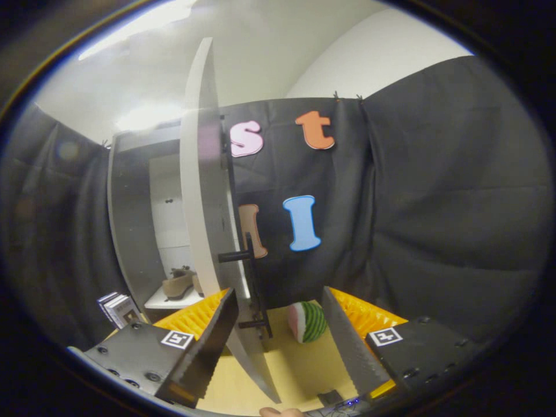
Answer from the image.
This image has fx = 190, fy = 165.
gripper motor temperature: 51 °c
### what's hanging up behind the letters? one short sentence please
a black cloth is hanging behind them.

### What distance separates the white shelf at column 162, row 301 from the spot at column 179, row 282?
3.9 inches.

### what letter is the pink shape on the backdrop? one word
s

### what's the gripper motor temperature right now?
it's 51 °c

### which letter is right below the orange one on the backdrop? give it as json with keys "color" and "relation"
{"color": "blue", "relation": "below the orange letter"}

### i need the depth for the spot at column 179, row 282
20.0 inches.

